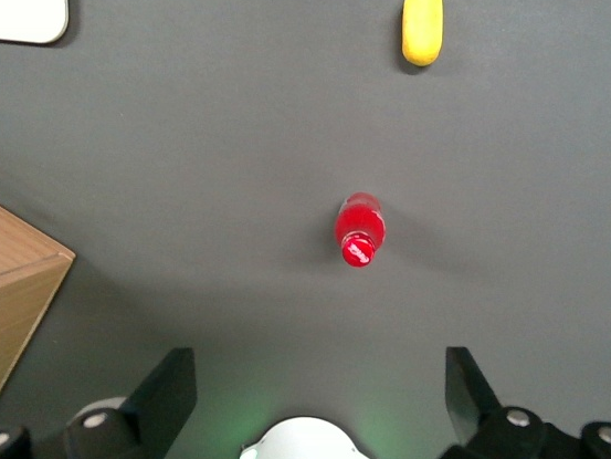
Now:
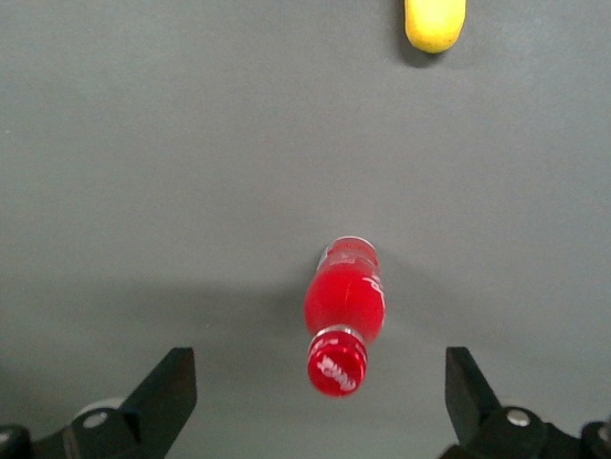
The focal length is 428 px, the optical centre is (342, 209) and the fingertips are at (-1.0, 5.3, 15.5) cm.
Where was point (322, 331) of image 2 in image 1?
[350, 233]
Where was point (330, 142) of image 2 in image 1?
[349, 125]
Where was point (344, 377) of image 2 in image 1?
[362, 255]
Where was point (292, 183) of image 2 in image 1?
[321, 153]
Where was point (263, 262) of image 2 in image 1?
[299, 209]
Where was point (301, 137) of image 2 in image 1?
[328, 122]
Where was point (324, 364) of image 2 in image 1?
[351, 247]
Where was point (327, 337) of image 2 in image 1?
[353, 235]
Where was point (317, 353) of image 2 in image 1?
[348, 242]
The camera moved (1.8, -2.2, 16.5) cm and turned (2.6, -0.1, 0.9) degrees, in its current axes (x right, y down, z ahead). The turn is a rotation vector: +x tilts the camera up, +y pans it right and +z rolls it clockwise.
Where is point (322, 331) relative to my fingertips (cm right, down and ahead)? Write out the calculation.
Same point in image 1: (350, 233)
Lens distortion: small
With the camera's turn undone = (350, 233) rotated by (-2.6, 0.1, -0.9) degrees = (351, 252)
Parallax in y = 252 − 331 = -79 px
Pixels from centre = 252 − 209 = 43 px
Depth = (focal length × move down − pixels from centre × move ahead) / parallax = (428 × (-2.2) − 43 × 16.5) / (-79) = (-941.6 − 709.5) / (-79) = -1651.1 / (-79) = 20.9 cm
Right of the camera = (x − centre x) × depth / focal length = (322 − 342) × 20.9 / 428 = -1.0 cm
Down from the camera = (y − centre y) × depth / focal length = (331 − 209) × 20.9 / 428 = 6.0 cm
From the fingertips = (right, down, depth) − fingertips = (-1.0, 6.0, 20.9) − (-1.0, 5.3, 15.5) = (0.0, 0.7, 5.4) cm
Would the fingertips close on that exact spot? no
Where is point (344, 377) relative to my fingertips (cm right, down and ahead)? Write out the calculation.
Same point in image 1: (362, 255)
Lens distortion: small
With the camera's turn undone = (362, 255) rotated by (-2.6, 0.1, -0.9) degrees = (364, 274)
Parallax in y = 274 − 377 = -103 px
Pixels from centre = 274 − 209 = 65 px
Depth = (focal length × move down − pixels from centre × move ahead) / parallax = (428 × (-2.2) − 65 × 16.5) / (-103) = (-941.6 − 1072.5) / (-103) = -2014.1 / (-103) = 19.6 cm
Right of the camera = (x − centre x) × depth / focal length = (344 − 342) × 19.6 / 428 = 0.1 cm
Down from the camera = (y − centre y) × depth / focal length = (377 − 209) × 19.6 / 428 = 7.7 cm
From the fingertips = (right, down, depth) − fingertips = (0.1, 7.7, 19.6) − (-1.0, 5.3, 15.5) = (1.1, 2.4, 4.1) cm
Would the fingertips close on that exact spot? no
